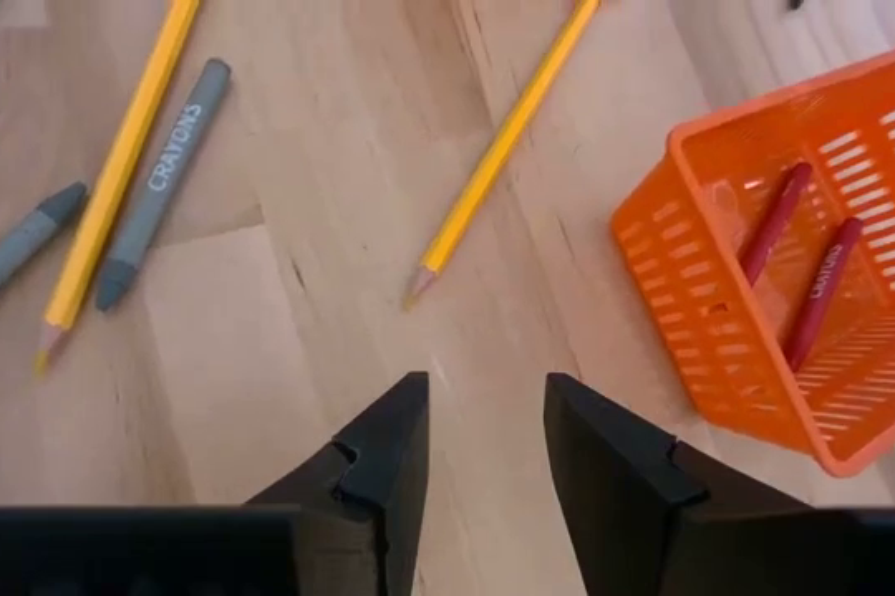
### Ignoring left-right and up-down, how far ahead of the fingers along the tool axis is the bin located at <812, 264>, in cm? Roughly is fine. Return JSON.
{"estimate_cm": 14}

### Left or right of the gripper: the bin located at <812, 264>? Return JSON.
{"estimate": "right"}

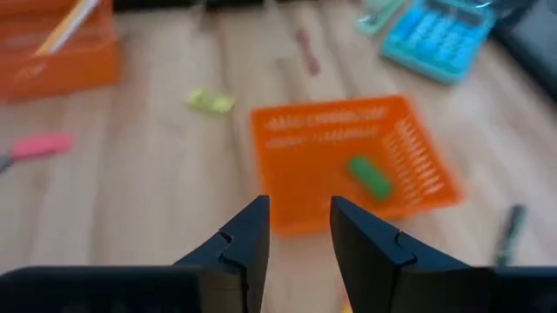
### Ignoring left-right and up-down, how far ahead of the fingers along the tool axis is the green eraser located at <368, 176>, in cm? Roughly is fine. Return JSON.
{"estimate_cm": 15}

### Left or right of the gripper: the green eraser located at <368, 176>? Return JSON.
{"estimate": "right"}

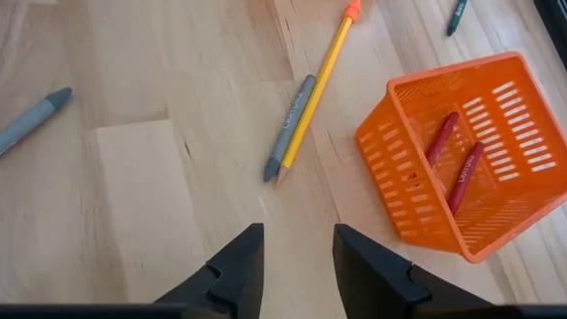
### Ignoring left-right and up-down, how far ahead of the fingers along the tool axis is the grey crayon located at <11, 134>, in cm? Roughly is fine. Return JSON.
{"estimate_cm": 6}

### Left or right of the gripper: the grey crayon located at <11, 134>? Return JSON.
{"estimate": "left"}

